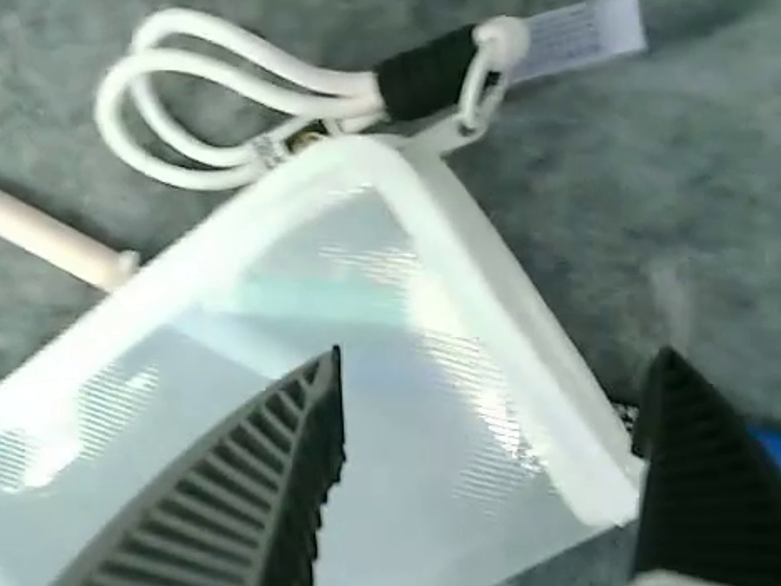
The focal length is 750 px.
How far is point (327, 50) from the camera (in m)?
0.212
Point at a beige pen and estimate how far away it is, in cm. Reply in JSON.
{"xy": [25, 227], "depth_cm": 22.0}
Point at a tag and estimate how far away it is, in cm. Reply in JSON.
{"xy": [581, 30], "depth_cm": 20.6}
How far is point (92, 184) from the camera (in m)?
0.225
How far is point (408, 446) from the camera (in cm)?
23.2
